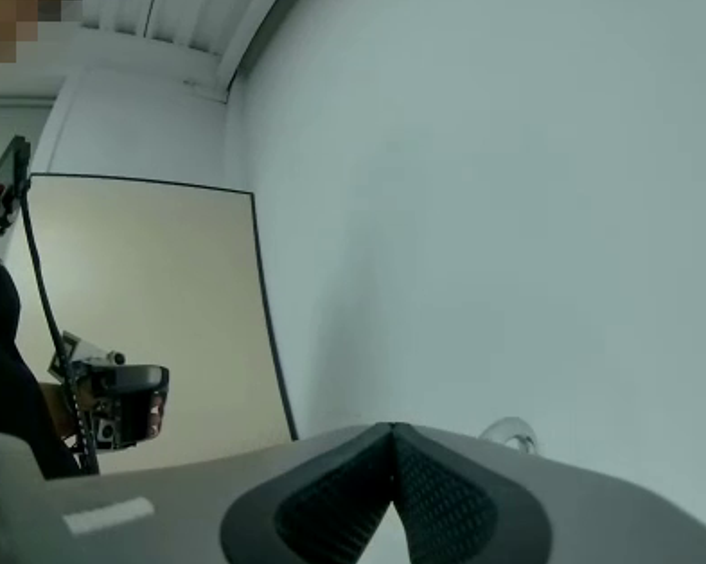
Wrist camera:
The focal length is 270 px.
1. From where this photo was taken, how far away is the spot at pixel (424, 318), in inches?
Maybe 18.7 inches.
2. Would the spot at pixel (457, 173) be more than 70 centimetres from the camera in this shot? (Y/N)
N.
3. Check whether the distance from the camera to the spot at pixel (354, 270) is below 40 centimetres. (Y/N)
N.
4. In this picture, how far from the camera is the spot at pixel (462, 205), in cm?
I'd say 41.7 centimetres.
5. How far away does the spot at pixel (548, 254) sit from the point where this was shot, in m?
The spot at pixel (548, 254) sits about 0.309 metres away.
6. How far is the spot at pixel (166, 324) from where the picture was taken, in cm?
About 80.5 centimetres.
